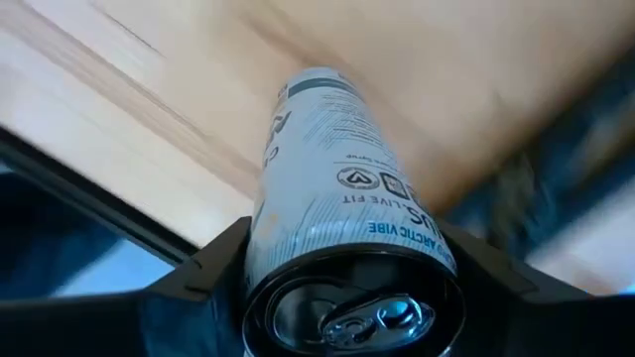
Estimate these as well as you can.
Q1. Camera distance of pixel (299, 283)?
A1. 6.7 centimeters

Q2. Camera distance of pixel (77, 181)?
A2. 25.4 centimeters

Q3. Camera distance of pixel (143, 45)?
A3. 20.8 centimeters

